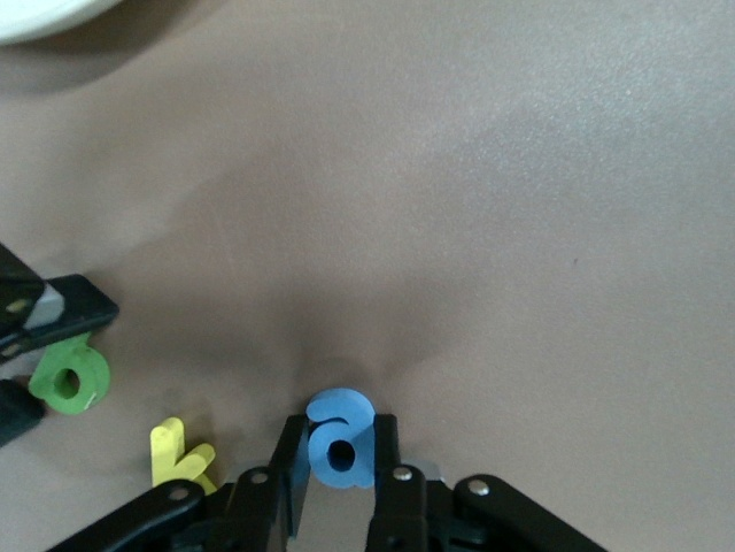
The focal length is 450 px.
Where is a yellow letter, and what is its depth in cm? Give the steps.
Pixel: (178, 454)
Edge pixels: (150, 457), (214, 454)
Span in the image = √((214 - 150)² + (457 - 454)²) = 64 px
True span ≈ 2.2 cm
Depth = focal length · true span / span in the image = 450 · 2.2 / 64 = 15.5 cm
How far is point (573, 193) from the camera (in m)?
0.141
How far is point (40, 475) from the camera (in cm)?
17.3
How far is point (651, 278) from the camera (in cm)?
14.2
